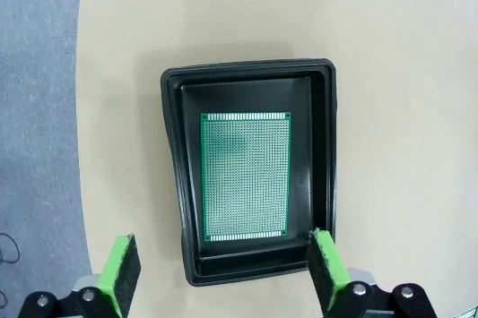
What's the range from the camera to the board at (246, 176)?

Approximately 28.4 cm.

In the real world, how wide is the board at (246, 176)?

Approximately 7.9 cm.

